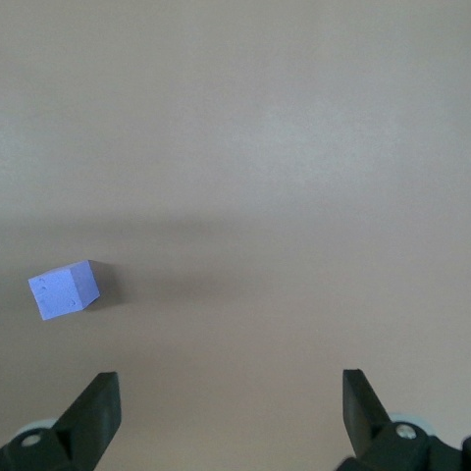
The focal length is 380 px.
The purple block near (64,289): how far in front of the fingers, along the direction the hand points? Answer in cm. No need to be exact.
About 35 cm, forward only.
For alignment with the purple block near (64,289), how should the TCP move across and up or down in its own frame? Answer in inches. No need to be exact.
You'd move 10 in to the left and 2 in down.
